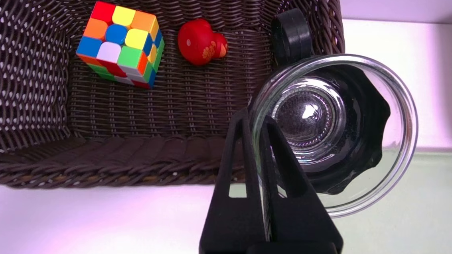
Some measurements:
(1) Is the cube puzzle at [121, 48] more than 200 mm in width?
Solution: no
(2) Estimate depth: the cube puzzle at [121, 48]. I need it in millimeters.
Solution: 227 mm
